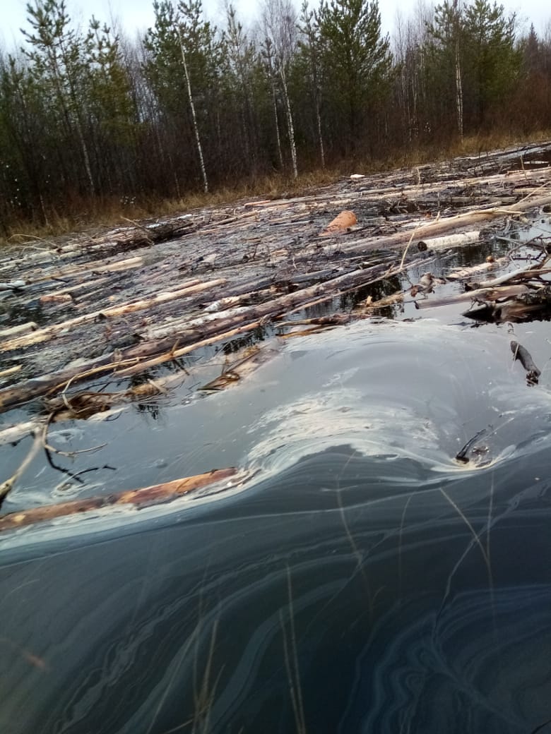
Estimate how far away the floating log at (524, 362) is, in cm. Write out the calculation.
Opposite edges: (511, 341), (537, 384)
True size ≈ 28.3 cm
Size in pixels = sqrt((537 - 511)^2 + (384 - 341)^2) = 50 px
Focal length ≈ 490 px
Distance from the camera = focal length * true size / size in pixels = 490 * 28.3 / 50 = 277.3 cm
